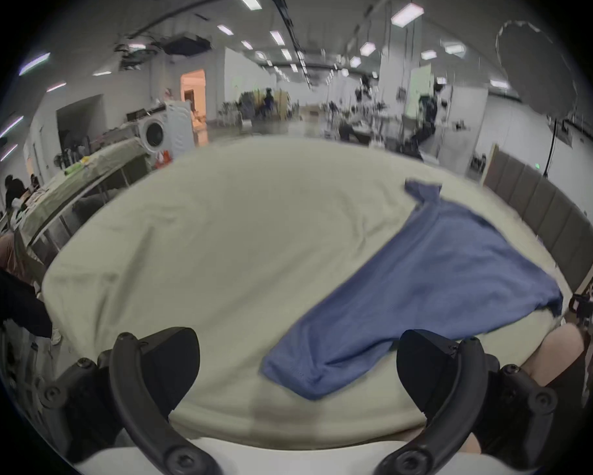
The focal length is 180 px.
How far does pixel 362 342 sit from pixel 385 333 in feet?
0.092

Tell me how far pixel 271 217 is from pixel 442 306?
28.4 centimetres

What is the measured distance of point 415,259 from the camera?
241 mm

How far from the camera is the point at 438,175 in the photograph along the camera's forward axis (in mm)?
751

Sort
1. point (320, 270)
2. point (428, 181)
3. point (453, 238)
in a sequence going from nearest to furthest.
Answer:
1. point (320, 270)
2. point (453, 238)
3. point (428, 181)

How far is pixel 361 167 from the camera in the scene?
58.3 centimetres

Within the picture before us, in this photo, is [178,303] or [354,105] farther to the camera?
[354,105]

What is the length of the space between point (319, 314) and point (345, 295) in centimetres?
3.9

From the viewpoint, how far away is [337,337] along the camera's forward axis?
0.154 metres

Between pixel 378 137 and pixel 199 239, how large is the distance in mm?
4654

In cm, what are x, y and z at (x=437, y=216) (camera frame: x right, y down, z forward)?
(33.4, -5.3, 35.5)

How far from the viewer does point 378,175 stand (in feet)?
1.756

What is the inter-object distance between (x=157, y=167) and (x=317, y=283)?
2.635m

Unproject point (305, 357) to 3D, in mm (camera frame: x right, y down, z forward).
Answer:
(8, 103, 137)

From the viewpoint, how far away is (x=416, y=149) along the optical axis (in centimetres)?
219.5

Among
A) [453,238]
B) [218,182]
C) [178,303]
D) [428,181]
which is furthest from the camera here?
[428,181]

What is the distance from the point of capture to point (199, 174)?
0.467 meters

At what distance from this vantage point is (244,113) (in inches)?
208.26

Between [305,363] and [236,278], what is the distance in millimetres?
117

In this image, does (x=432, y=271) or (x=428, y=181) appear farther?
(x=428, y=181)

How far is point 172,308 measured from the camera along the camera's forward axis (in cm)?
15.7

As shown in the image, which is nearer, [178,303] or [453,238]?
[178,303]

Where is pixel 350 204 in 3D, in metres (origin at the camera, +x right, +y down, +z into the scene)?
(0.106, -0.066, 0.353)
